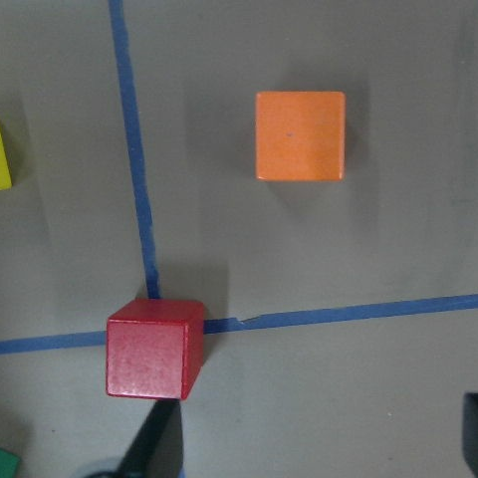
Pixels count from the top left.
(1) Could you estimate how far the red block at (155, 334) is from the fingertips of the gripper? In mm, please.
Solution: 141 millimeters
